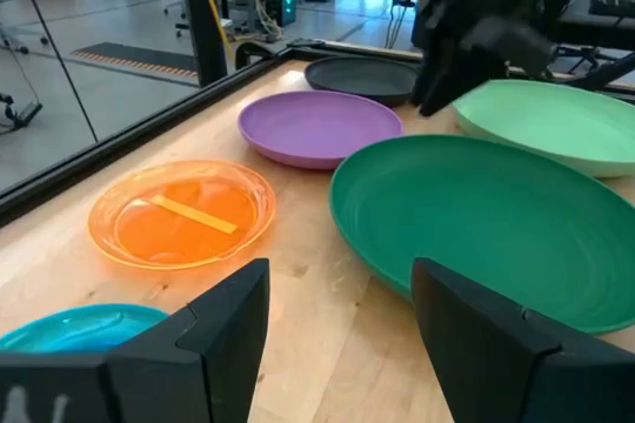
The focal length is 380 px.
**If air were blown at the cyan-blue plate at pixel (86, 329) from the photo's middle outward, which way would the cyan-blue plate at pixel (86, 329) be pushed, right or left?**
left

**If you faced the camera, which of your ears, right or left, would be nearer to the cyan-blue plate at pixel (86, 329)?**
right

